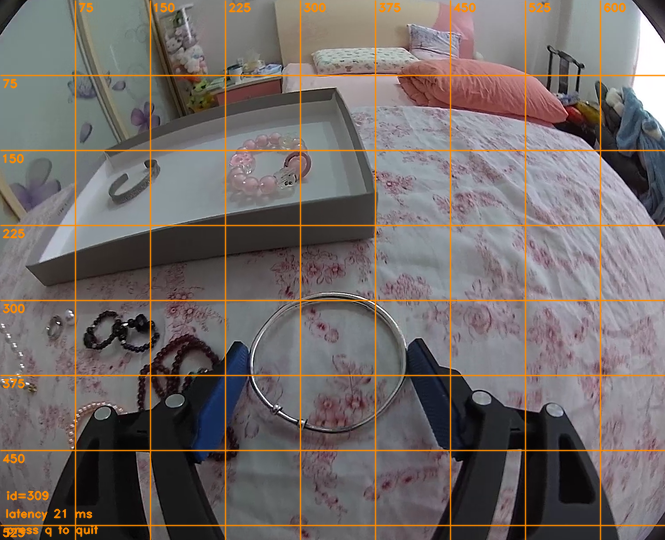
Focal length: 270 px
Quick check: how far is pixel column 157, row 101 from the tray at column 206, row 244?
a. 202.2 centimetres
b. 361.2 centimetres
a
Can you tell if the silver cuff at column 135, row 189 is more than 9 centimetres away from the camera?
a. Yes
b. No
a
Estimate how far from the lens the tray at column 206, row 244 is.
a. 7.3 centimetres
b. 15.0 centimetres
b
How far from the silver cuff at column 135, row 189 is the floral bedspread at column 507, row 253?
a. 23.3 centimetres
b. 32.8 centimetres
b
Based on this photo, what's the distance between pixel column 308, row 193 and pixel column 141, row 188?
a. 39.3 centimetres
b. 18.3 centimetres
b
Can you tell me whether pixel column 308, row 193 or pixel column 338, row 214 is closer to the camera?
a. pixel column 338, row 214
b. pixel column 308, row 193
a
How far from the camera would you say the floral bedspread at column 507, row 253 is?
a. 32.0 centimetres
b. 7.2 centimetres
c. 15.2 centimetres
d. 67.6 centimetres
c
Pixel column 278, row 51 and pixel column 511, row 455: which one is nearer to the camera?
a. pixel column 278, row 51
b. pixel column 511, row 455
b
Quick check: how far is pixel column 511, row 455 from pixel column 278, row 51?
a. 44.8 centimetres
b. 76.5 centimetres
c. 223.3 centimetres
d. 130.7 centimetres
c
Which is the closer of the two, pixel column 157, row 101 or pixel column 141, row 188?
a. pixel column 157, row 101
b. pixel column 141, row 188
b
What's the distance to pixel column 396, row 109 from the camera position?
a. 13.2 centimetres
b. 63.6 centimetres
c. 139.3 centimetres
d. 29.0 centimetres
d
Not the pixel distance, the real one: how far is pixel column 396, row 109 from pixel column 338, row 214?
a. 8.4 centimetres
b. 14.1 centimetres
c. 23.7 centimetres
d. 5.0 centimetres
c
